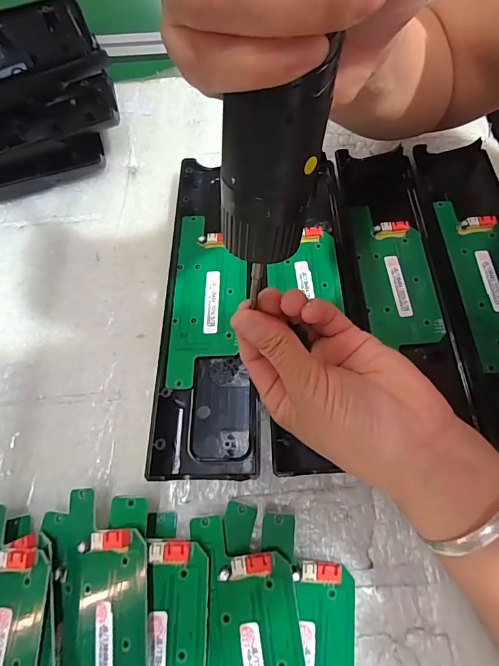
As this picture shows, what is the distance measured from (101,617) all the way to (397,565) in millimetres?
163

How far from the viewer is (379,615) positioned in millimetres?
243

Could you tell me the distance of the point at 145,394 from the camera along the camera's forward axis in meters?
0.29

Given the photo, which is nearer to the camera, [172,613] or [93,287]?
[172,613]

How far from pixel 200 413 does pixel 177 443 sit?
0.02m

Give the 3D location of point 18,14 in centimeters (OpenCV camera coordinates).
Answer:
(-22.1, -30.6, 32.9)

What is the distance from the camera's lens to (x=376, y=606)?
0.24 metres

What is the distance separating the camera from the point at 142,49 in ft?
1.32

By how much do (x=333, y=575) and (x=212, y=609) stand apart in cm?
6.6

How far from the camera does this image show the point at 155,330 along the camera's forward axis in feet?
0.98

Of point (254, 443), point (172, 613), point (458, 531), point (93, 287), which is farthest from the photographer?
point (93, 287)

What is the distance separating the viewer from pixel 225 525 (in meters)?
0.25

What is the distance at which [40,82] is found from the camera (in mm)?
325

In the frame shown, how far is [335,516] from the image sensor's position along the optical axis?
257 millimetres

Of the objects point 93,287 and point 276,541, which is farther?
point 93,287

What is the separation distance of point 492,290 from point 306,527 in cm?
20.7

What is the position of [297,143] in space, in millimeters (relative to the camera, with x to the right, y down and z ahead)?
(15, -60, 111)

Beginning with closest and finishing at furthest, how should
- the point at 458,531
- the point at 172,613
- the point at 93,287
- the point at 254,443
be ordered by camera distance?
the point at 458,531
the point at 172,613
the point at 254,443
the point at 93,287

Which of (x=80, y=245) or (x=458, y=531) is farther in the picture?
(x=80, y=245)

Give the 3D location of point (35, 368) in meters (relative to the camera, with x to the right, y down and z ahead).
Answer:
(-0.156, 0.021, 0.299)

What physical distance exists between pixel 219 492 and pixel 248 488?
19 millimetres

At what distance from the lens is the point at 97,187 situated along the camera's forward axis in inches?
13.47

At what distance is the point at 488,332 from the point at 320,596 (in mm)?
194
